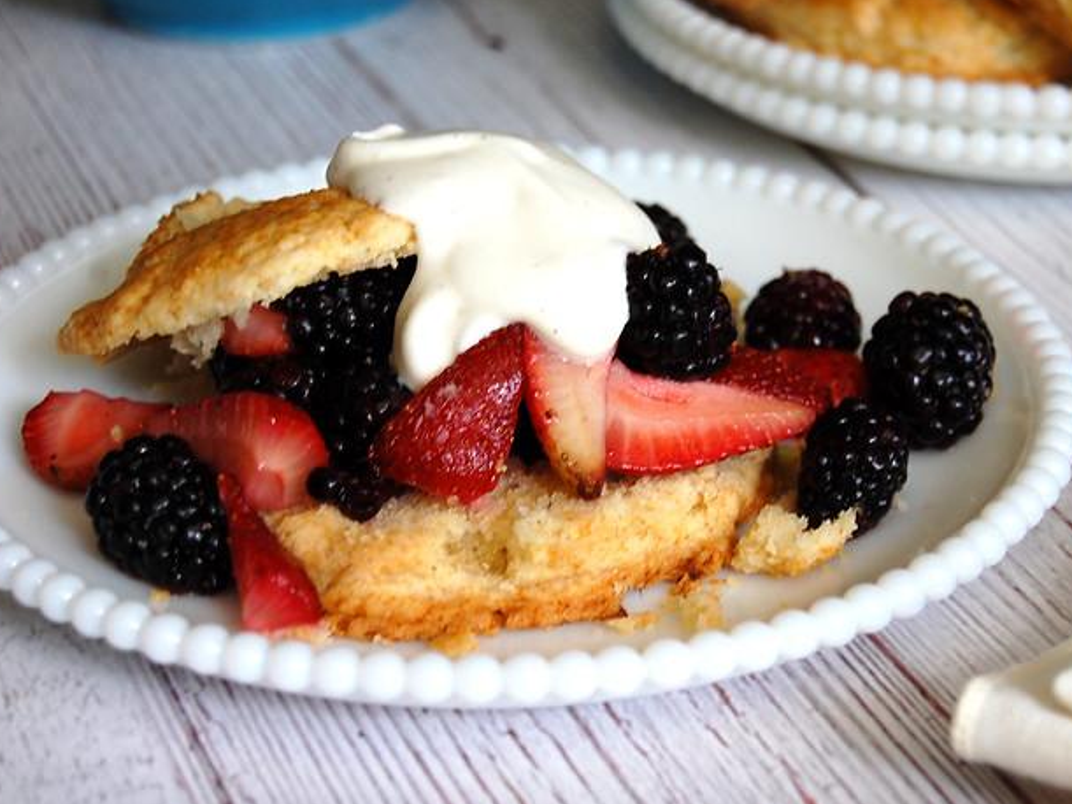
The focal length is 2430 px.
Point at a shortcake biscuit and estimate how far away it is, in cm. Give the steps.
Position in the image: (521, 550)
Edges: (314, 581), (764, 501)
Size in the image = √((764 - 314)² + (581 - 501)²) = 457 px
True size ≈ 7.8 cm
Distance = focal length · true size / size in the image = 2430 · 7.8 / 457 = 41.5 cm
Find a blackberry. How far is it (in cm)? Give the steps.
Position in the image: (162, 516)
Edges: (116, 450), (213, 592)
Size in the image = √((213 - 116)² + (592 - 450)²) = 172 px
True size ≈ 2.9 cm
Distance = focal length · true size / size in the image = 2430 · 2.9 / 172 = 41.0 cm
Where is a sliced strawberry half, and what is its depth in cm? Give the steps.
Position in the image: (690, 422)
Edges: (607, 425), (813, 418)
Size in the image = √((813 - 607)² + (425 - 418)²) = 206 px
True size ≈ 3.6 cm
Distance = focal length · true size / size in the image = 2430 · 3.6 / 206 = 42.5 cm
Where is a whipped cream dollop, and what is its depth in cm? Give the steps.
Position in the image: (495, 241)
Edges: (330, 164), (625, 301)
Size in the image = √((625 - 330)² + (301 - 164)²) = 325 px
True size ≈ 5.8 cm
Distance = focal length · true size / size in the image = 2430 · 5.8 / 325 = 43.4 cm
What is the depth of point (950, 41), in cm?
57.1
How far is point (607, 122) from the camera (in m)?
0.625
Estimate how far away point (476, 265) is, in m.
0.425
